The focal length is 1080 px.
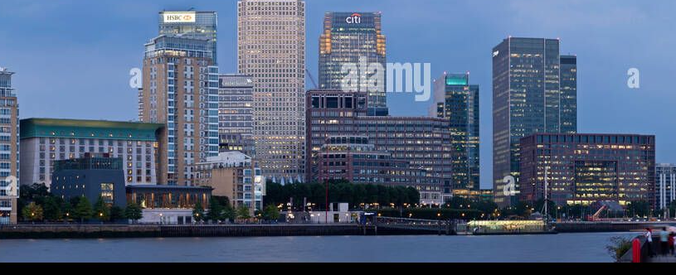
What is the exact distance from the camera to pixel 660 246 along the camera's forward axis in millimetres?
73240

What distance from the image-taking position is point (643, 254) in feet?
197
